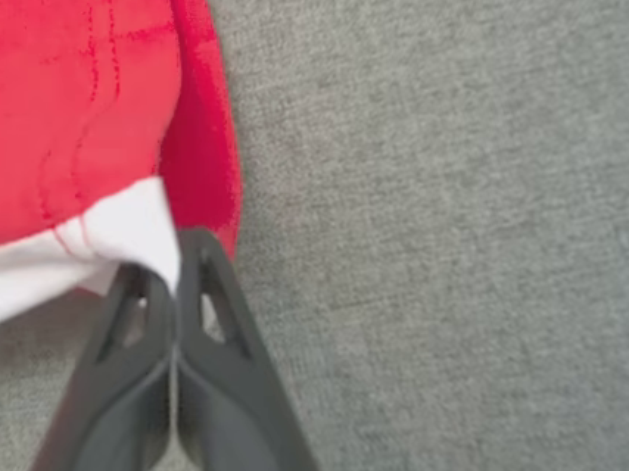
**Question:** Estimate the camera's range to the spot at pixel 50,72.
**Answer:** about 14.4 centimeters

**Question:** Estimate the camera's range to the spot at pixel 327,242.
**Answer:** about 13.2 centimeters

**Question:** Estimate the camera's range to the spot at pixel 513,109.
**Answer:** about 13.0 centimeters

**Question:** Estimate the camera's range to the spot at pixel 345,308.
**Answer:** about 13.1 centimeters

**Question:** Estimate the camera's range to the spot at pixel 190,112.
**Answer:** about 13.6 centimeters

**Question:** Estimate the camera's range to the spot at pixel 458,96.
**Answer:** about 13.1 centimeters

